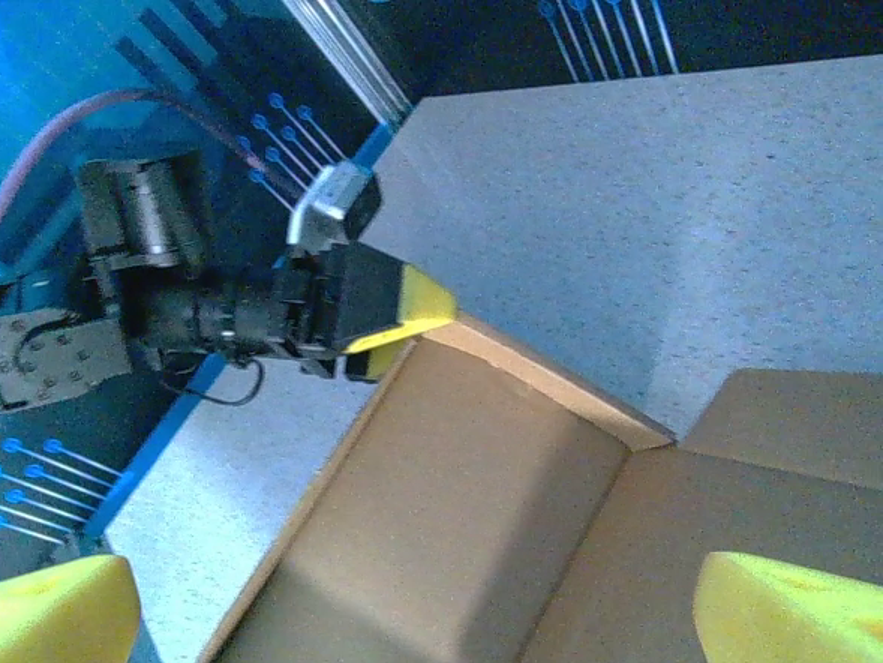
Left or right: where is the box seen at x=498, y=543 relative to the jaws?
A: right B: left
A: right

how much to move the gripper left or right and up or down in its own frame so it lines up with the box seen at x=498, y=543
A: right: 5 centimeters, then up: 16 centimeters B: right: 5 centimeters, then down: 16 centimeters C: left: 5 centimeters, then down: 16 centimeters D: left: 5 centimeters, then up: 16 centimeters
B: right: 5 centimeters, then down: 16 centimeters

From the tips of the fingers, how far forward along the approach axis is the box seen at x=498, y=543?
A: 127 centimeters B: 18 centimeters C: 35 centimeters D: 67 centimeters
B: 18 centimeters

